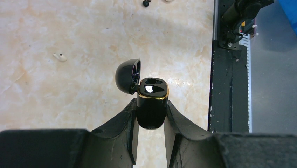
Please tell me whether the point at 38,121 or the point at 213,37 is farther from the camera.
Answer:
The point at 213,37.
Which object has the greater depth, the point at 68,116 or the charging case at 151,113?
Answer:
The point at 68,116.
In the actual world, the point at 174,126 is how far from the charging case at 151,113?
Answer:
Approx. 23 mm.
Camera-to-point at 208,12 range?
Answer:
Approx. 479 mm.
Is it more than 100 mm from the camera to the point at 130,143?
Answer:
No.
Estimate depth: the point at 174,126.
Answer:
Approx. 83 mm.
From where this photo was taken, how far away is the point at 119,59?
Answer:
Approx. 382 mm.
